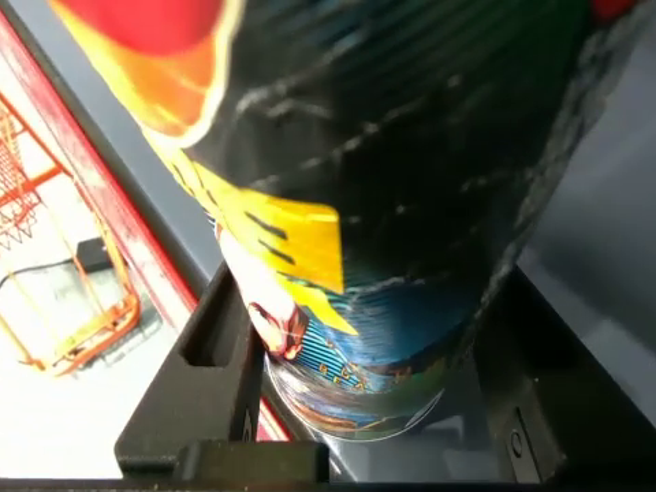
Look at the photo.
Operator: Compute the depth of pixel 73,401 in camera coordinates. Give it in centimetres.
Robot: 122.6 centimetres, roughly.
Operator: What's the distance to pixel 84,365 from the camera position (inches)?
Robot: 49.9 inches, roughly.
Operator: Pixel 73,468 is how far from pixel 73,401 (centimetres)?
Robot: Just about 16.9 centimetres.
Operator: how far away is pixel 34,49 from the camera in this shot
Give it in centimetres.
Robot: Roughly 32.6 centimetres.
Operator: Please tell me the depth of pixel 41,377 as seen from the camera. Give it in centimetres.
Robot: That's 126.7 centimetres.
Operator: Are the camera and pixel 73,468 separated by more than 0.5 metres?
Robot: yep
